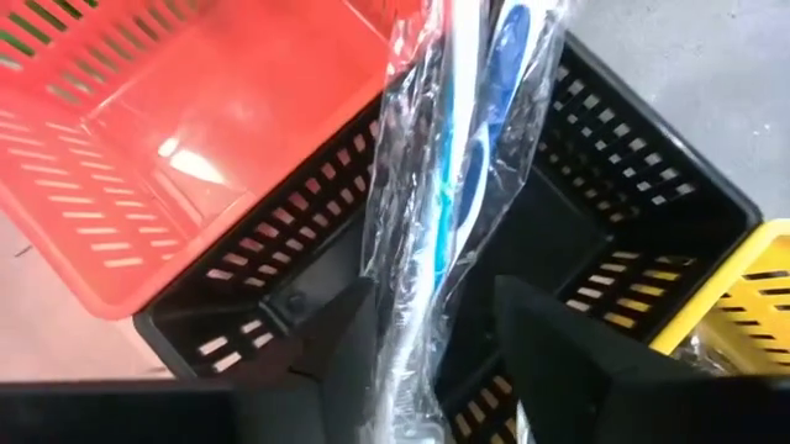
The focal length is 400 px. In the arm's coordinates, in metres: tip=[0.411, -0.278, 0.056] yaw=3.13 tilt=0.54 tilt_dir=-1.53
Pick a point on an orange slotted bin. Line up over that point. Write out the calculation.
Orange slotted bin: at (174, 98)
Going straight down, the gripper lands at: (441, 289)
Error right in the picture ≈ -0.112 m
Error up in the picture ≈ 0.083 m
Picture right, in the arm's axes = (cos(yaw), sin(yaw)) = (cos(3.13), sin(3.13)) = (-1.000, 0.012)
Picture up, in the arm's axes = (-sin(yaw), cos(yaw)) = (-0.012, -1.000)
Move = error right × picture right + error up × picture up = -0.112 × (-1.000, 0.012) + 0.083 × (-0.012, -1.000) = (0.111, -0.084) m
New position = tip + move = (0.411, -0.278) + (0.111, -0.084) = (0.522, -0.362) m
Distance to move = √(0.111² + (-0.084)²) = 0.139 m
Lined up before moving (within 0.02 m)? 0.139 ≥ 0.02, so no
